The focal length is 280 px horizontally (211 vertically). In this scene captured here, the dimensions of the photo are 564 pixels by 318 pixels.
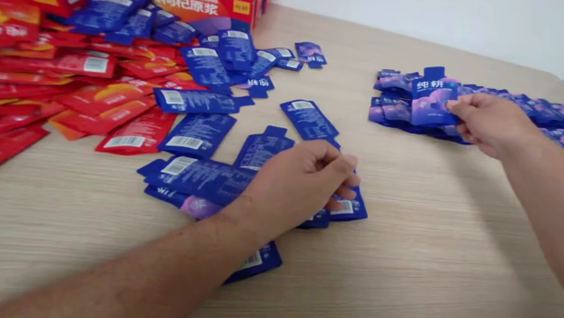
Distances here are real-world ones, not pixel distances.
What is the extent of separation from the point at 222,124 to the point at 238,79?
141mm

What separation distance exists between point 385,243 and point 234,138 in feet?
0.860

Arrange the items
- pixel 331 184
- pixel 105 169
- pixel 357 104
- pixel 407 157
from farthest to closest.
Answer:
1. pixel 357 104
2. pixel 407 157
3. pixel 105 169
4. pixel 331 184

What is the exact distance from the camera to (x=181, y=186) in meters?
0.334

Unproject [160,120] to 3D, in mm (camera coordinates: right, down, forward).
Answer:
(-160, -73, 412)

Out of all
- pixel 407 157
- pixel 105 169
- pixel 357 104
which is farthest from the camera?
pixel 357 104

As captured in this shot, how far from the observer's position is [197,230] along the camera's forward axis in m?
0.231

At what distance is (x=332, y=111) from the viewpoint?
0.490 meters

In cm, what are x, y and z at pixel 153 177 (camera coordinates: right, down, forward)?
(-13.5, 2.4, 34.5)

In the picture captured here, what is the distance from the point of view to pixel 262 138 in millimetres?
413

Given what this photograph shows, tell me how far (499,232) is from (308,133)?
1.055 ft

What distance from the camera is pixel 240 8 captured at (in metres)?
0.513

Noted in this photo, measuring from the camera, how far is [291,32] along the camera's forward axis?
0.760 m

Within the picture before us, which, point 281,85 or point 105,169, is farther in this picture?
point 281,85

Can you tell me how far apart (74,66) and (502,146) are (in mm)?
538

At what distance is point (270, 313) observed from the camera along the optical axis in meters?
0.273

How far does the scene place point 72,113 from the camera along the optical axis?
1.256ft

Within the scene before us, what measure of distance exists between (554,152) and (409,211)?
0.609 ft

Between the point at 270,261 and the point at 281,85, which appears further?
the point at 281,85

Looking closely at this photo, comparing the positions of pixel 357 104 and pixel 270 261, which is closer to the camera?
pixel 270 261

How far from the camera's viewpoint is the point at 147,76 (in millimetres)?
431

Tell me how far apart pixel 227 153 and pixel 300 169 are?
0.166 metres

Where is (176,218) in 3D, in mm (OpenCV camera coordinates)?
(-101, 76, 320)
